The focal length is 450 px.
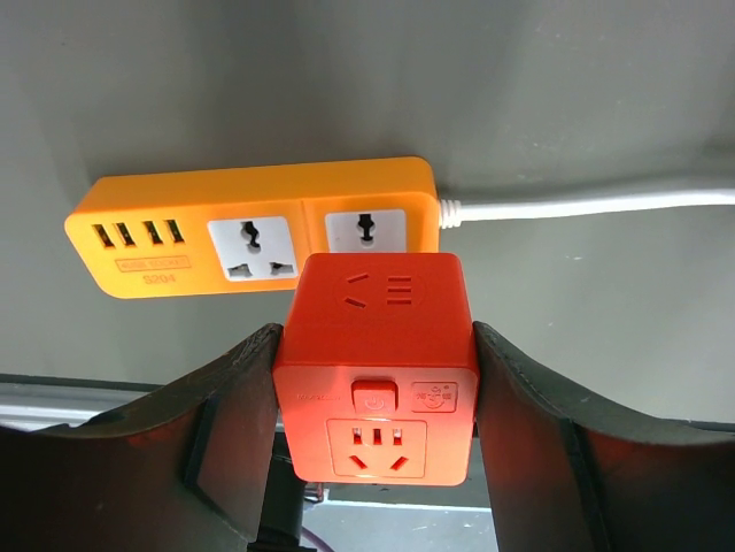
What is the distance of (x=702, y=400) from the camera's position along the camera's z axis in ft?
1.093

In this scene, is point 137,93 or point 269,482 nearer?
point 137,93

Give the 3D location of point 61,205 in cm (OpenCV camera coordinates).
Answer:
(-15.2, -3.5, 21.6)

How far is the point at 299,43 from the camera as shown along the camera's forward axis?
0.562 feet

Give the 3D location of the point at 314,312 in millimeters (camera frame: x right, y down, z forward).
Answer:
(-18, 11, 135)

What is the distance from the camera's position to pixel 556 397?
0.085 metres

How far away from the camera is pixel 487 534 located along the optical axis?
484mm

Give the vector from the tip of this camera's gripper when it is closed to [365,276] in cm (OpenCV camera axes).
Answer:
(-0.3, -1.9, -0.2)

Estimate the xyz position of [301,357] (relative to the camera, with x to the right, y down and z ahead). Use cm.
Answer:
(-1.9, 2.2, 12.1)

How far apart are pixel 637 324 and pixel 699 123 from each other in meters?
0.130

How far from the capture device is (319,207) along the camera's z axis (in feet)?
0.601

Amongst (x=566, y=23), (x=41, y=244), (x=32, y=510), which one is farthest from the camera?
(x=41, y=244)

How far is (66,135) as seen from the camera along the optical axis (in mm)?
193

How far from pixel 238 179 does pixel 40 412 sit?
26.7cm

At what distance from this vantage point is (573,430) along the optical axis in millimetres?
66

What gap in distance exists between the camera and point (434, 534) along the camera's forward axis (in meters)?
0.492

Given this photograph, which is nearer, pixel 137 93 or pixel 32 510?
pixel 32 510

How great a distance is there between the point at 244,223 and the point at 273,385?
8.8cm

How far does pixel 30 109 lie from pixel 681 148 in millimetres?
285

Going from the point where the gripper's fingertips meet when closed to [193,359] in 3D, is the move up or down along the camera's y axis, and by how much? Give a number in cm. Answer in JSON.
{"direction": "down", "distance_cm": 3.5}

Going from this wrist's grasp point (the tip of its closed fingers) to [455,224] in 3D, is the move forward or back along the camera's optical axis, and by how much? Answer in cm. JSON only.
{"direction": "forward", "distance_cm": 6.7}

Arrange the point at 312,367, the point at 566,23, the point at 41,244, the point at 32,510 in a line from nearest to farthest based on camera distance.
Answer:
the point at 32,510 → the point at 312,367 → the point at 566,23 → the point at 41,244

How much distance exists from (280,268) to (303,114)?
0.227 ft

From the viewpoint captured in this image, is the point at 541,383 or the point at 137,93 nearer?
the point at 541,383

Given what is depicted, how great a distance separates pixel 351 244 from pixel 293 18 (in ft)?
0.294

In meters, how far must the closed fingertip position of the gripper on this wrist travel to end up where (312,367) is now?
0.035

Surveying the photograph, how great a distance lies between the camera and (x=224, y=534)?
0.087 m
